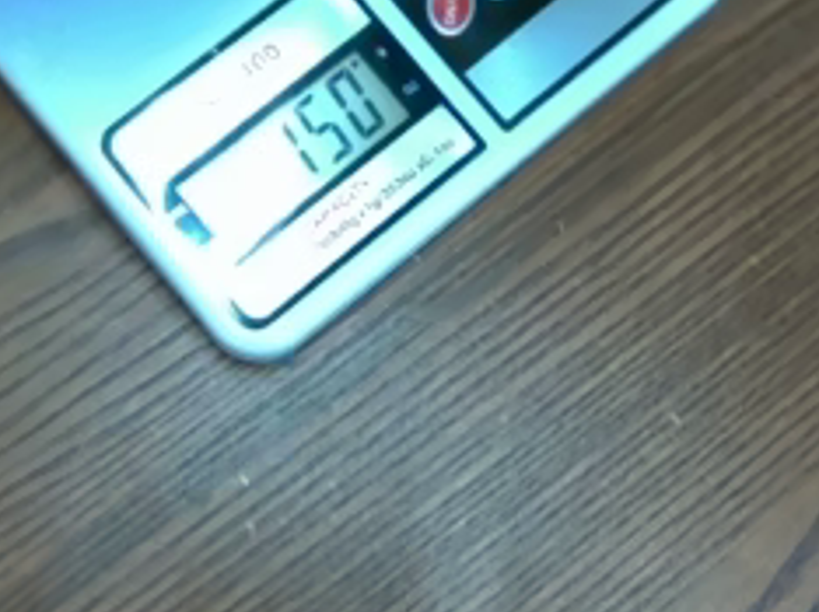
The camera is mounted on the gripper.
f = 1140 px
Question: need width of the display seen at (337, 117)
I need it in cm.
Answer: I'd say 2.1 cm.

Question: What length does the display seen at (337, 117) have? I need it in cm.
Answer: Estimated 5.2 cm.

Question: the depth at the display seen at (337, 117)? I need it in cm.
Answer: I'd say 25.5 cm.

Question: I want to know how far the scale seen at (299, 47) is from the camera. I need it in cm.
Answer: Around 25.7 cm.

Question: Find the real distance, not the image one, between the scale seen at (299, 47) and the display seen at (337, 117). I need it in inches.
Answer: That's roughly 0.7 in.

